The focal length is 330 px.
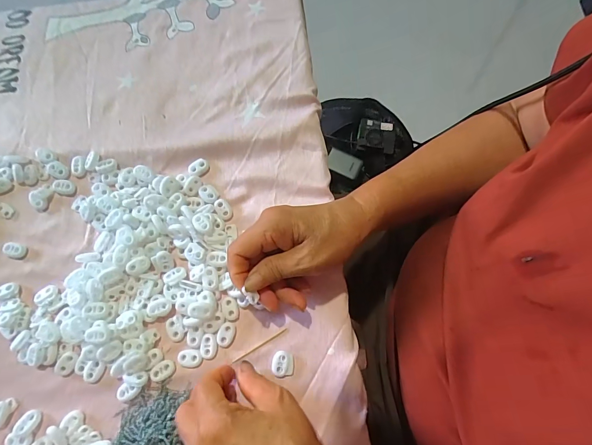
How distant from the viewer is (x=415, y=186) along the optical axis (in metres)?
0.305

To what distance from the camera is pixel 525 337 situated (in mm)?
210

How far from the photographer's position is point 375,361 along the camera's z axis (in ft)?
1.352

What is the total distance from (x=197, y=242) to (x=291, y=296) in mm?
108

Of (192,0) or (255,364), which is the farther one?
(192,0)

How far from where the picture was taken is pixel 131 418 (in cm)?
29.6

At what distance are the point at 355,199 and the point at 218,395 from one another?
0.638 ft

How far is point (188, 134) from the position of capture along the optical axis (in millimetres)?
364

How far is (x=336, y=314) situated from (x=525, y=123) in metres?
0.264

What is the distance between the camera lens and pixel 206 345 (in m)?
0.311

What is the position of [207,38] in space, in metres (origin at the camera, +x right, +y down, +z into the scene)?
(-0.107, -0.223, 0.403)

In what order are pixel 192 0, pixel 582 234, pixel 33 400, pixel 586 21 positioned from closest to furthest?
pixel 582 234 → pixel 586 21 → pixel 33 400 → pixel 192 0

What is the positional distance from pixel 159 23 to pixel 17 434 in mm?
452

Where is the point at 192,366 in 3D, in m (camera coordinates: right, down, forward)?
(-0.097, 0.134, 0.307)

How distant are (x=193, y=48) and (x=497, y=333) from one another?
427mm

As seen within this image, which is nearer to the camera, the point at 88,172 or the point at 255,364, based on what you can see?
the point at 255,364

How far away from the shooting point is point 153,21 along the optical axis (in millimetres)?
404

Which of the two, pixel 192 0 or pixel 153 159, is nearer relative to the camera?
pixel 153 159

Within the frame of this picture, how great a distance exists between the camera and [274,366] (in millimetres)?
304

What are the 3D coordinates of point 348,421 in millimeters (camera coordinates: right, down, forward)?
(47, 177, 294)

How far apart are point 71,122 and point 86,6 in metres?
0.161

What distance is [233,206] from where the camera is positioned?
1.145 ft

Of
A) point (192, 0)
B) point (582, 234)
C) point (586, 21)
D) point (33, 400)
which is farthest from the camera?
point (192, 0)
